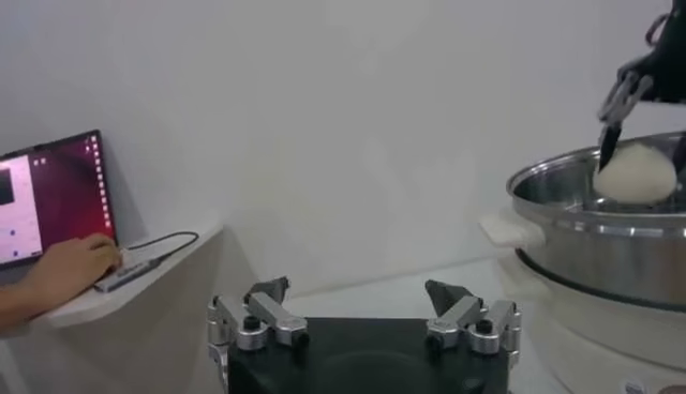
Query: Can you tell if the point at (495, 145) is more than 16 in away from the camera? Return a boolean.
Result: true
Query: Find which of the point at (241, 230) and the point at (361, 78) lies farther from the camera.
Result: the point at (241, 230)
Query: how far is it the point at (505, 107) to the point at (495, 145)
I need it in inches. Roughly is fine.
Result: roughly 3 in
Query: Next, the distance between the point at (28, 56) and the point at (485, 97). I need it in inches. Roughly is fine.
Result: roughly 36 in
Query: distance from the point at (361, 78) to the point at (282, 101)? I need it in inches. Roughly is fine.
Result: roughly 6 in
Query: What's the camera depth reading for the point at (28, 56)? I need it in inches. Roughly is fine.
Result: roughly 28 in
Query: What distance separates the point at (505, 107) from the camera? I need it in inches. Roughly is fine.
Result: roughly 25 in
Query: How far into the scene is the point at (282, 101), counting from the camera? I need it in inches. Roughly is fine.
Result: roughly 27 in
